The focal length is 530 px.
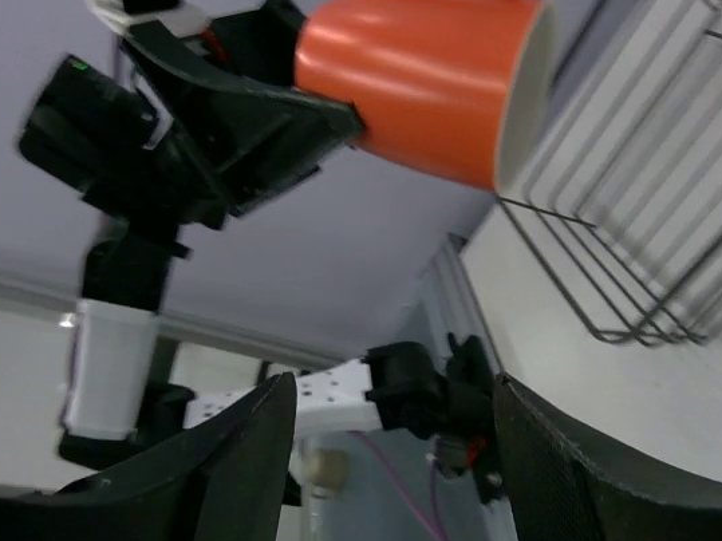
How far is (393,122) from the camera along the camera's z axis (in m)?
0.221

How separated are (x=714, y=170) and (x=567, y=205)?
0.174 metres

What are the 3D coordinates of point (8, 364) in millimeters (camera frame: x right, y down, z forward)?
(-1527, 412, 2356)

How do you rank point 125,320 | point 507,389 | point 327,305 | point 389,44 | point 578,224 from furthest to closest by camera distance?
point 327,305 → point 578,224 → point 125,320 → point 389,44 → point 507,389

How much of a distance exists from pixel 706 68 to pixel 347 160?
41.1 centimetres

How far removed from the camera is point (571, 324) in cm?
51.7

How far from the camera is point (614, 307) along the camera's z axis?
0.458 meters

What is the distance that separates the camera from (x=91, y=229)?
727 mm

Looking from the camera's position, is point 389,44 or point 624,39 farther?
point 624,39

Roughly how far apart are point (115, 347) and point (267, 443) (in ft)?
1.211

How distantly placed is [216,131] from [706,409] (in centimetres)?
37.9

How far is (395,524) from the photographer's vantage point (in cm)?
70.3

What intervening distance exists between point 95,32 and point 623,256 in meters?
0.584

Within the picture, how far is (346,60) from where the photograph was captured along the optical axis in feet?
0.737

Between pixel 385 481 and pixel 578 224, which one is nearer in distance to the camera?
pixel 578 224

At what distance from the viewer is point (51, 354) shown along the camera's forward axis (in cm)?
248.1

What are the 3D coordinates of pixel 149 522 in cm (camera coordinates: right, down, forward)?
(-2.4, 2.8, 5.9)

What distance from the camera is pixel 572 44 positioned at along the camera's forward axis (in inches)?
24.40

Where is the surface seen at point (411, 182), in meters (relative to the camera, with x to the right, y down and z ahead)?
(0.071, -0.120, 0.730)

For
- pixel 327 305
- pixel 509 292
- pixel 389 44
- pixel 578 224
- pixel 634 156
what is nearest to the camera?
pixel 389 44

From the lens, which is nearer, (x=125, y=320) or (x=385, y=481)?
(x=125, y=320)

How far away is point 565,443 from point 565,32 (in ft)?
2.116

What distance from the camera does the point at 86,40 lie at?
58.4cm
